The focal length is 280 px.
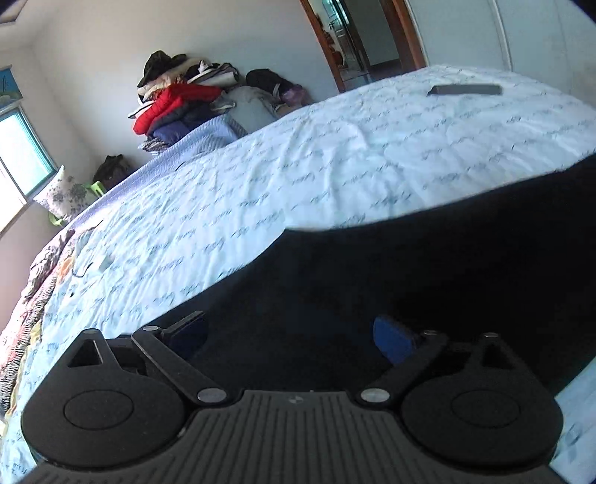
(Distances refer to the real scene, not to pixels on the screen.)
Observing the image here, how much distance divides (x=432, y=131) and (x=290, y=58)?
90.69 inches

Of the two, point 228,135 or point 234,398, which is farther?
point 228,135

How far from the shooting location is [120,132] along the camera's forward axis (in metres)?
2.25

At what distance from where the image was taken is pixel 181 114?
1.63m

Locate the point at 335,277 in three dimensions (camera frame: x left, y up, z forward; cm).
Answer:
(-3.3, -2.2, 22.2)

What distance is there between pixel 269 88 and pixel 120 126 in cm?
157.1

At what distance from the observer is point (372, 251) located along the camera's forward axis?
0.23m

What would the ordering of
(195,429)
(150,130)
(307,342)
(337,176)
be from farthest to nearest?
(150,130), (337,176), (307,342), (195,429)

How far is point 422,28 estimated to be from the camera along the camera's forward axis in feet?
3.36

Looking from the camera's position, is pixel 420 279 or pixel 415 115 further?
pixel 415 115

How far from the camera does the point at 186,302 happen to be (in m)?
0.27

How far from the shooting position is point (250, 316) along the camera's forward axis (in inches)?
8.92

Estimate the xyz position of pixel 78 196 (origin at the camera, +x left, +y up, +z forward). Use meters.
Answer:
(1.834, 0.456, 1.799)

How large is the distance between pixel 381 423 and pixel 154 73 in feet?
7.83

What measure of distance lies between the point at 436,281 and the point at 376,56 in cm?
431.5

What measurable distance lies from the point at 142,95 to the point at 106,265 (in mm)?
2079

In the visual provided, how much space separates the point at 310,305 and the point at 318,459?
0.555ft

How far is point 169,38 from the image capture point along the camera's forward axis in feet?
5.76

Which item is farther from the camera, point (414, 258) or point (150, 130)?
point (150, 130)

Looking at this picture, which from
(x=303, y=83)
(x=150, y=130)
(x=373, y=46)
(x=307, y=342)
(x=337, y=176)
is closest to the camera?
(x=307, y=342)

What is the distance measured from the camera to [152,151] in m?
1.76

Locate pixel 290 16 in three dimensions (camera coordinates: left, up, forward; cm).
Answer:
(3.1, 202.4, 178.5)

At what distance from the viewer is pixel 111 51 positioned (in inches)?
66.33
